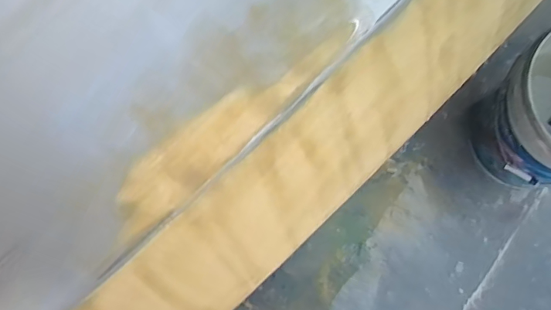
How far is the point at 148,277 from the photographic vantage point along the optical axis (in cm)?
38.4

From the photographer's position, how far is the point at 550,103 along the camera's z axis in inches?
40.57

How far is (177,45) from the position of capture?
0.320m

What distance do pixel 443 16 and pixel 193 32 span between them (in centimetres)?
24.9

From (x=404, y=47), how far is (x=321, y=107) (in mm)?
99

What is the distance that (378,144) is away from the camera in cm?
51.7

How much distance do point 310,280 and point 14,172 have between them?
0.971m

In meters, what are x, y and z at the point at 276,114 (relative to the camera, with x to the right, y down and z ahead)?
(0.001, -0.031, 0.378)

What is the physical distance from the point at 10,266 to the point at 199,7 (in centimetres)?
21.3

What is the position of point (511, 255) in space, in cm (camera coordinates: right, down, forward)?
(60.2, 25.6, 120.7)

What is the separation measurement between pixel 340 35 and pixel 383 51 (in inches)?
2.11

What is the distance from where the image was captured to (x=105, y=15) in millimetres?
286

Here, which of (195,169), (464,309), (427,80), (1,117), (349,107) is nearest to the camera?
(1,117)

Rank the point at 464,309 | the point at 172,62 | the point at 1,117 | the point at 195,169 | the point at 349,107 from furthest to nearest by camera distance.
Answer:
the point at 464,309
the point at 349,107
the point at 195,169
the point at 172,62
the point at 1,117

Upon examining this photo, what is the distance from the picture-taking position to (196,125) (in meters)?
0.355

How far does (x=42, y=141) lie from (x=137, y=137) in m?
0.059

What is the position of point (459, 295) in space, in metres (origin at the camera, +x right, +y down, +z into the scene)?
(0.457, 0.350, 1.175)

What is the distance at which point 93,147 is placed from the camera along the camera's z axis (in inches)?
12.76

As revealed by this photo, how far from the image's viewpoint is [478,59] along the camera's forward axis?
1.859 ft

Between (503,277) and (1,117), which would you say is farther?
(503,277)

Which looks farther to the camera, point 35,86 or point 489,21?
point 489,21

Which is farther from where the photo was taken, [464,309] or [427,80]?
[464,309]

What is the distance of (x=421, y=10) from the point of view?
421 millimetres
